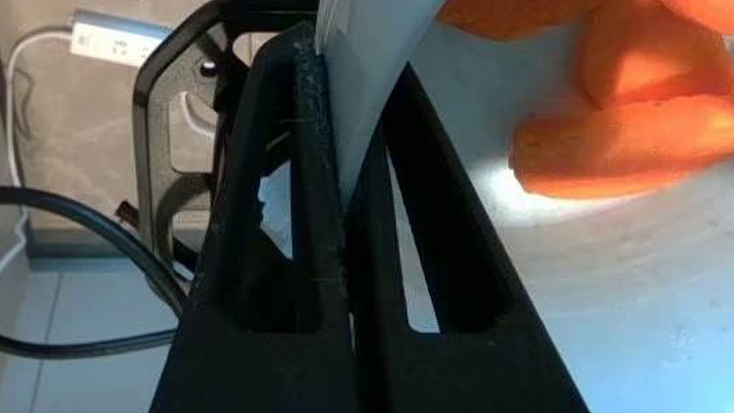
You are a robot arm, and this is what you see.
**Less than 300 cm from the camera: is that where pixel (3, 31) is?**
yes

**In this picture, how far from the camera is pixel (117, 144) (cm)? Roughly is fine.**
Maybe 137 cm.

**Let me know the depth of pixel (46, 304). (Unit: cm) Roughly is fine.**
It's roughly 135 cm from the lens.

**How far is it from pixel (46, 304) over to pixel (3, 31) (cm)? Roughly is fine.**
Estimated: 42 cm.

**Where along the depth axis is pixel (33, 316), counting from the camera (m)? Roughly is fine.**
1.33 m or so.

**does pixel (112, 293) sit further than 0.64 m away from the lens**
yes

